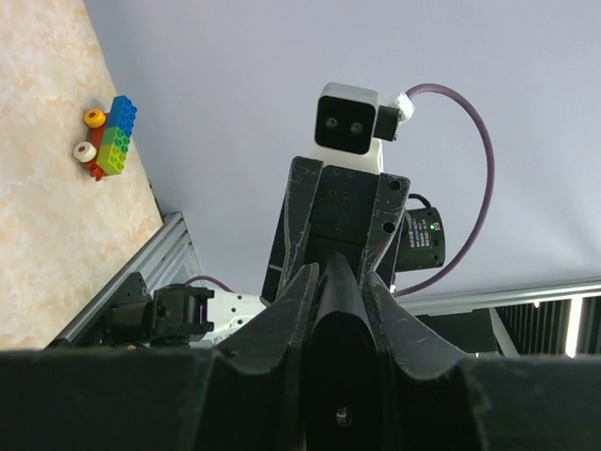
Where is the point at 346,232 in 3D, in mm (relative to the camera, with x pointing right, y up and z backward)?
(32, -5, -276)

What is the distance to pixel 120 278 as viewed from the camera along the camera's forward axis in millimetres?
656

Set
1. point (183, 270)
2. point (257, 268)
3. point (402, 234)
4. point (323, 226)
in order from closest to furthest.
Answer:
point (323, 226), point (402, 234), point (183, 270), point (257, 268)

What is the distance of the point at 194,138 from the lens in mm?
810

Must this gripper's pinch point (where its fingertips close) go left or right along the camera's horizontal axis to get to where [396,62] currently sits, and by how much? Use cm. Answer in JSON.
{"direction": "right", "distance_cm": 15.7}

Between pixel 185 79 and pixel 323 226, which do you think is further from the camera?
pixel 185 79

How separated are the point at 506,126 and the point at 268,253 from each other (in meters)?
0.552

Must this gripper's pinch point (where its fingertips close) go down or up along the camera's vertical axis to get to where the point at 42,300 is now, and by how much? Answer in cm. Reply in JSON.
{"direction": "down", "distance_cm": 7.0}

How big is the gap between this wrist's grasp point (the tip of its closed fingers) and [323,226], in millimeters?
132

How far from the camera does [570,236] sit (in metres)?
0.812

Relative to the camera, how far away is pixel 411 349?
7.9 cm

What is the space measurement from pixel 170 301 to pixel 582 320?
145.60 inches

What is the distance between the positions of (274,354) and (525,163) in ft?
2.715

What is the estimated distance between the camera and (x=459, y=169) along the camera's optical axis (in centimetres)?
77.9

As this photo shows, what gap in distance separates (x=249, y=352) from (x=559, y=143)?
84.9cm

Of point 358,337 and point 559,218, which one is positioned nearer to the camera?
point 358,337

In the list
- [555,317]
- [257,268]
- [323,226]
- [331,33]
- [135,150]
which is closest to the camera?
[323,226]

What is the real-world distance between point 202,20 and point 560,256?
85.9cm

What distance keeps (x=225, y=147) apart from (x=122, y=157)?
0.228 m

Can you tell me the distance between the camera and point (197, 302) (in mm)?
577

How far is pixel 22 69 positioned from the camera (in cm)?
52.7

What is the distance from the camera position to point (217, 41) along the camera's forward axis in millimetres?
728

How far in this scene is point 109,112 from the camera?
27.18 inches

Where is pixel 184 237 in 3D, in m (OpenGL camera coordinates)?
(-0.245, -0.025, -0.893)

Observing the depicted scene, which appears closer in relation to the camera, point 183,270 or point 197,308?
point 197,308

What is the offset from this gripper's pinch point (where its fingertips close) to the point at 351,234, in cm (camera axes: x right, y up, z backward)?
(2.1, 1.3, -12.7)

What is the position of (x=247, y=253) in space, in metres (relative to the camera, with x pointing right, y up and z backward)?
(-0.115, -0.061, -0.915)
